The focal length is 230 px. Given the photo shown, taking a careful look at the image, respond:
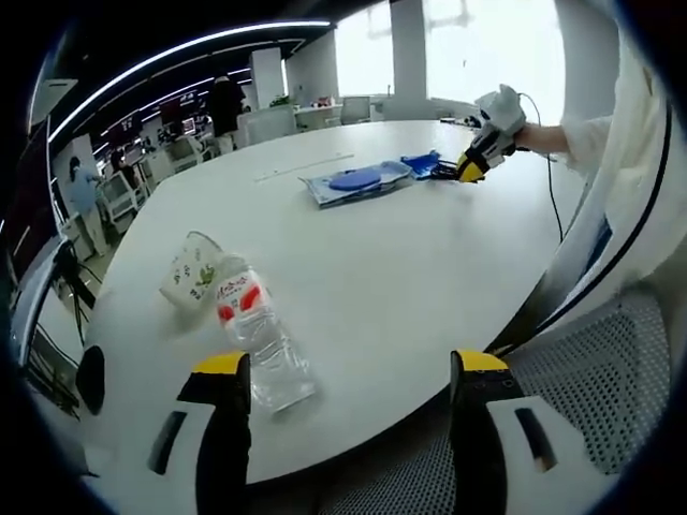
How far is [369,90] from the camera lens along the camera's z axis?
3181 millimetres

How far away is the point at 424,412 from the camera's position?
0.138 meters

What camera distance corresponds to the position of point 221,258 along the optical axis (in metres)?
0.230

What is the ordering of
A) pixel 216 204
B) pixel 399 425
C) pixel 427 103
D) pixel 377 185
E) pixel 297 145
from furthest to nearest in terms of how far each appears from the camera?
1. pixel 427 103
2. pixel 297 145
3. pixel 216 204
4. pixel 377 185
5. pixel 399 425

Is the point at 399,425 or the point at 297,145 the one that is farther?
the point at 297,145

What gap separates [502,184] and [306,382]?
58.4cm

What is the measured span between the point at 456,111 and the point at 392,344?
282.5 cm

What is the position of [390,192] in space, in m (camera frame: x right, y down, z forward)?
(0.074, -0.117, 0.412)

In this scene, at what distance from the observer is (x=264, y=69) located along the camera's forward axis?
3.881 metres

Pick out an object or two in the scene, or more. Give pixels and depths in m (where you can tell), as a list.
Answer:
- tipped cup (194,271): 0.204 m
- bottle (257,333): 0.146 m
- table (408,258): 0.272 m
- clear packet (356,182)

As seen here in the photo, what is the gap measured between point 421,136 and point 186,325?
0.991 metres

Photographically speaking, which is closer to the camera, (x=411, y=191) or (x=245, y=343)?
(x=245, y=343)

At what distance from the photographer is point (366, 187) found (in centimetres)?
40.5

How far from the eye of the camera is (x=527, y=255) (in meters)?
0.258

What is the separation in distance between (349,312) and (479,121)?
1.811m

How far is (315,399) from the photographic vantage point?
15.2cm

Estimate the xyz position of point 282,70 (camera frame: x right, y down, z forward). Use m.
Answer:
(-1.723, -4.673, 4.119)

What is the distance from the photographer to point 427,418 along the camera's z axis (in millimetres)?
133
